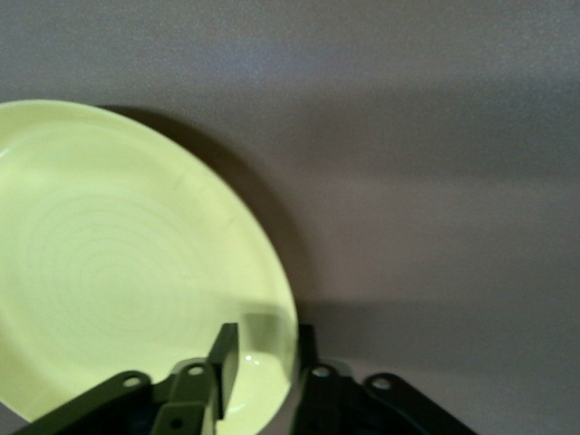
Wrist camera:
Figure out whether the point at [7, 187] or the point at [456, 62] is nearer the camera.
the point at [456, 62]

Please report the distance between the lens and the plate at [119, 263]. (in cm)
16 centimetres

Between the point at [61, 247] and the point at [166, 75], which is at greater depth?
the point at [61, 247]

